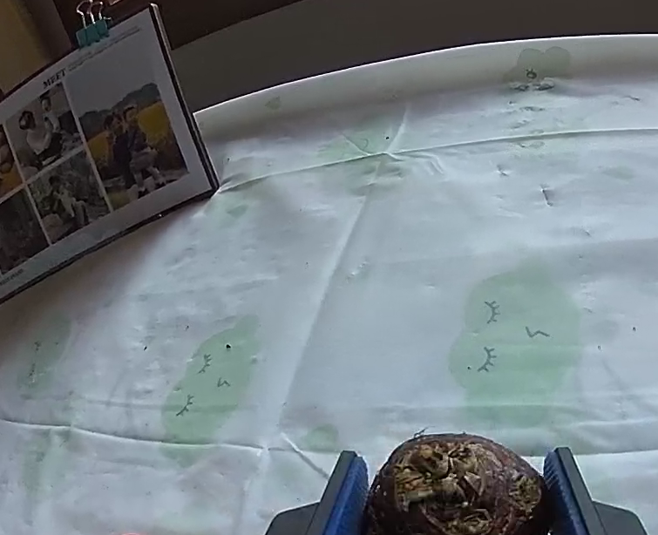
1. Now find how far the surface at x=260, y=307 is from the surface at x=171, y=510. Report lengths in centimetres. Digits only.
10.0
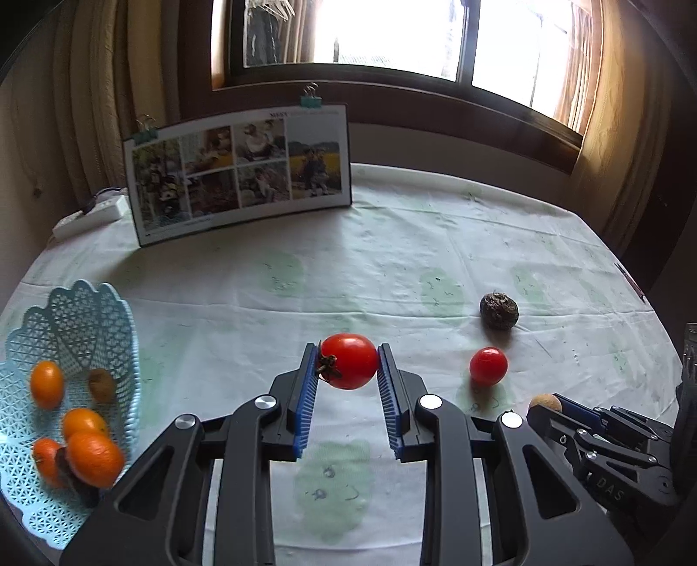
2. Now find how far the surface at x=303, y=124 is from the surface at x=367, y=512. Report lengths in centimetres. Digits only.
37.7
